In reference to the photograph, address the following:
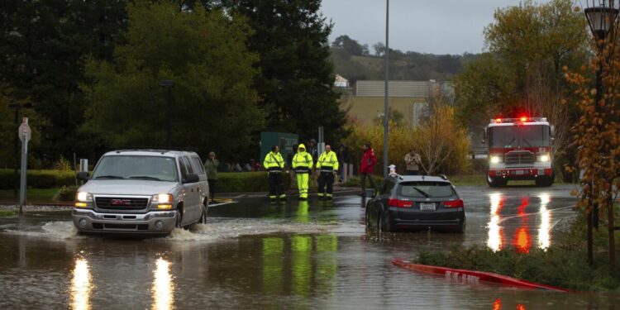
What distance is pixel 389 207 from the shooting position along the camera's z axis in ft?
70.8

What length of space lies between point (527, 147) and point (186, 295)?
35.3 m

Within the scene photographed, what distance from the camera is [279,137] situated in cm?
4406

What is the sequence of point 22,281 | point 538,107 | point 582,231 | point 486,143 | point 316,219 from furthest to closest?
point 538,107
point 486,143
point 316,219
point 582,231
point 22,281

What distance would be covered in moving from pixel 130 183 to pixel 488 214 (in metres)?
11.9

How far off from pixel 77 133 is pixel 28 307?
49.8 metres

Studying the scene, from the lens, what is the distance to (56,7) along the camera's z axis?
204 ft

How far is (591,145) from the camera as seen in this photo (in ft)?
43.5

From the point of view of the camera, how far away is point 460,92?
226ft

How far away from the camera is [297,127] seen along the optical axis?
66.6 meters

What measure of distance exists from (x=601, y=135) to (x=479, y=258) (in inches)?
108

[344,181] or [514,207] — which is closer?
[514,207]

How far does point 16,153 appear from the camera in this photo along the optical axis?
36.1 meters

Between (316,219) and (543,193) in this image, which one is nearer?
(316,219)

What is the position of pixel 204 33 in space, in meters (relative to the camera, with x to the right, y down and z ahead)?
(-4.44, -5.12, 42.84)

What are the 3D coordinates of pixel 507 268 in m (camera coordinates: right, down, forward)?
(2.73, 1.57, 14.09)

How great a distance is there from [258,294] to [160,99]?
99.4ft

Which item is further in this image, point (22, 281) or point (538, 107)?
point (538, 107)

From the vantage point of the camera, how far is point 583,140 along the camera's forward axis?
1332 centimetres

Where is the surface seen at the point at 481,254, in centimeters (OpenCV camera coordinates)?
(254, 147, 1506)

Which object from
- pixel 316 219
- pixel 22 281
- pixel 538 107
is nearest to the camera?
pixel 22 281

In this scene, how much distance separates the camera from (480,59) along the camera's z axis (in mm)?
68438

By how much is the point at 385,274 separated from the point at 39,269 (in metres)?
4.96
